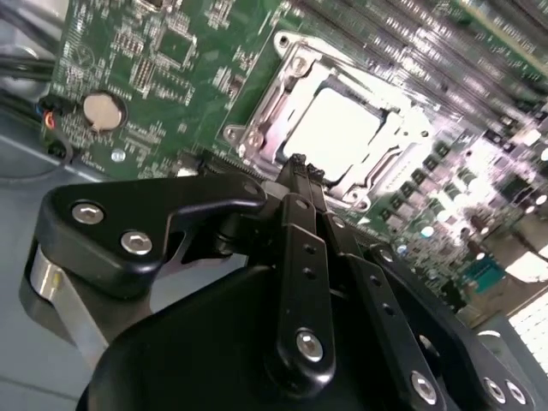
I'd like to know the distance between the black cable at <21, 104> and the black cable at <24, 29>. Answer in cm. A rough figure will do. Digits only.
4
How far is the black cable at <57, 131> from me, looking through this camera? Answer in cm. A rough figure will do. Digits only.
17
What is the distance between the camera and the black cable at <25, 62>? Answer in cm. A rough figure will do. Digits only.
18
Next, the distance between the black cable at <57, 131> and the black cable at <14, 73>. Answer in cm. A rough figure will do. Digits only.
5
